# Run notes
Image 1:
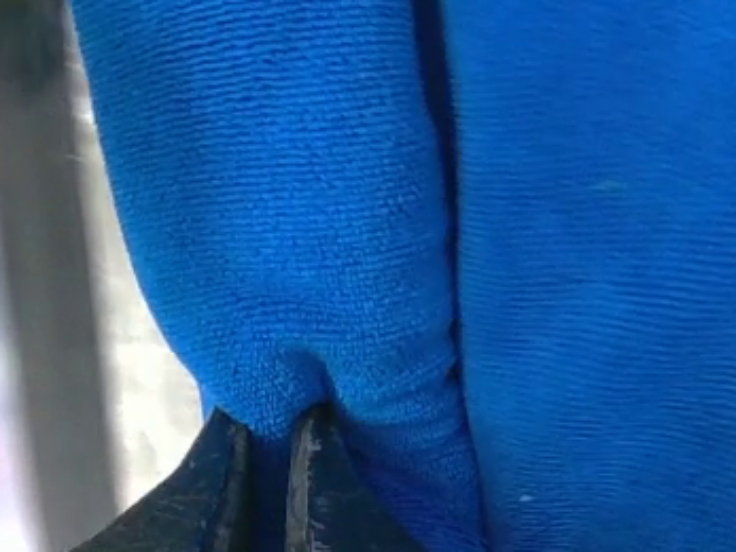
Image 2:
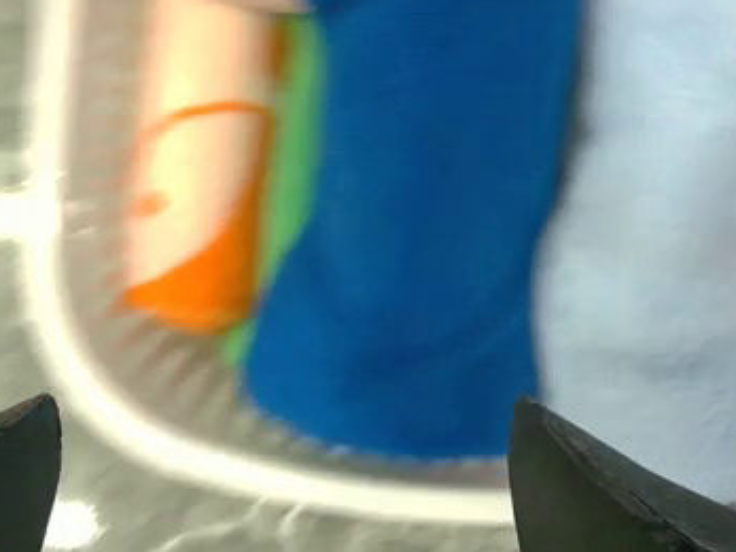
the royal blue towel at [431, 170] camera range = 23.5 centimetres
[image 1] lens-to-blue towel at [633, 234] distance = 11.5 centimetres
